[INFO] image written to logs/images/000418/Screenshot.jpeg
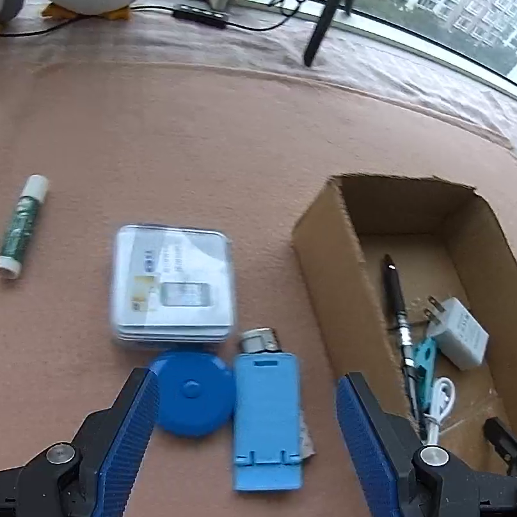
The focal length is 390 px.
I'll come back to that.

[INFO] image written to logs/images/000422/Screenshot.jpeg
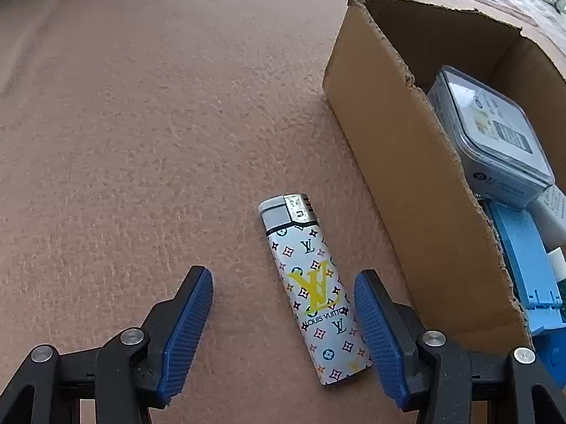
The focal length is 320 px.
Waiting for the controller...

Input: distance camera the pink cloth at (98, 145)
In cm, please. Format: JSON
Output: {"result_cm": 15.0}
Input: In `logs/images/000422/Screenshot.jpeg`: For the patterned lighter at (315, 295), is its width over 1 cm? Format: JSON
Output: {"result": true}
